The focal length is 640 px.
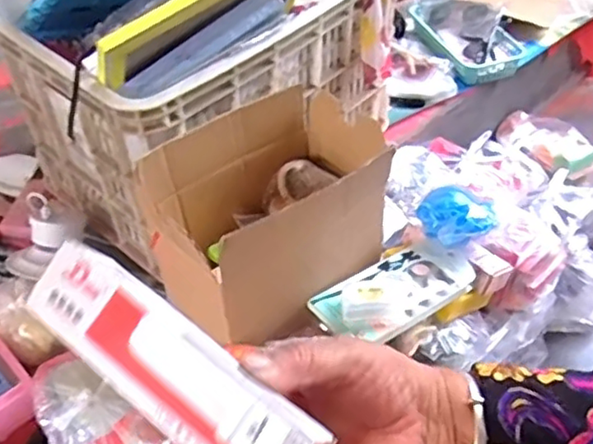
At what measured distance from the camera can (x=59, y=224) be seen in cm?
85.3

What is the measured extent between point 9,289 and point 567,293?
2.523 ft

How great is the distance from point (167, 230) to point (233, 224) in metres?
0.139

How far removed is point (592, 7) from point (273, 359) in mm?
1403

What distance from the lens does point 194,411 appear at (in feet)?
0.835

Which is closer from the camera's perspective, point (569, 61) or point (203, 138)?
point (203, 138)

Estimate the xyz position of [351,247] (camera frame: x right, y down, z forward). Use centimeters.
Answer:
(6.3, 2.9, 72.5)

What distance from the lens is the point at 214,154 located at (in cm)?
70.8

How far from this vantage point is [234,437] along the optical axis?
24.6 cm

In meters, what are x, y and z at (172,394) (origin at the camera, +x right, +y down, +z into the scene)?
(-0.050, 0.070, 0.259)

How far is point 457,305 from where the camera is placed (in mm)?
744

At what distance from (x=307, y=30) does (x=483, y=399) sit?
58.8 cm

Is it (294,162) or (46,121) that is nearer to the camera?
(294,162)

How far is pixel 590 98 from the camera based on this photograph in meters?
1.489

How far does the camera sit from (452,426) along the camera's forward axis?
31.7 centimetres

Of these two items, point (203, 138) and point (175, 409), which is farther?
point (203, 138)

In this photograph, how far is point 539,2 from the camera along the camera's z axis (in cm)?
146.1

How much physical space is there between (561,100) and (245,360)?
4.727 feet

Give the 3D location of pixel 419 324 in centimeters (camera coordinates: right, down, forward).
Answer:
(13.5, 11.3, 69.9)

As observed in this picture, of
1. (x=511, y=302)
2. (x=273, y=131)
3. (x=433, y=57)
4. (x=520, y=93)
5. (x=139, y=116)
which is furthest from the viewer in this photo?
(x=520, y=93)

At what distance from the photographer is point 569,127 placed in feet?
4.118

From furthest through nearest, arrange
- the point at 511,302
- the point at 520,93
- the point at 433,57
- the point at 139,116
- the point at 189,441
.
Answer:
the point at 520,93 > the point at 433,57 > the point at 511,302 > the point at 139,116 > the point at 189,441

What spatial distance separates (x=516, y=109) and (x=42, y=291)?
1.287m
